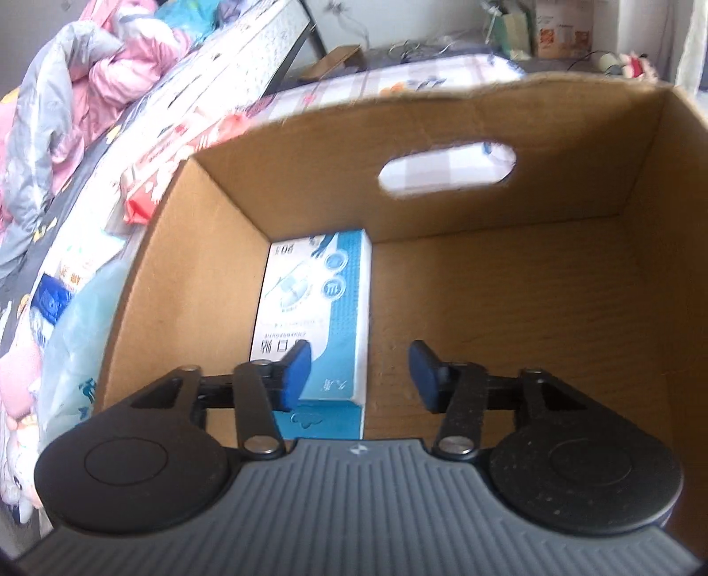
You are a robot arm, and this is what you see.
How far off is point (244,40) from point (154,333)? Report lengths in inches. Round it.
Somewhere around 38 inches.
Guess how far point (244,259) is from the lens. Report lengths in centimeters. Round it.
About 19 centimeters from the camera.
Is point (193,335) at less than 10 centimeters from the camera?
no
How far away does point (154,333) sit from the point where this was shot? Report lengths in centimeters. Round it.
Roughly 12 centimeters from the viewpoint.
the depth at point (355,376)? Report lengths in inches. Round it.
Around 6 inches.
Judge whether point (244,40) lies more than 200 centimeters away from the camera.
no
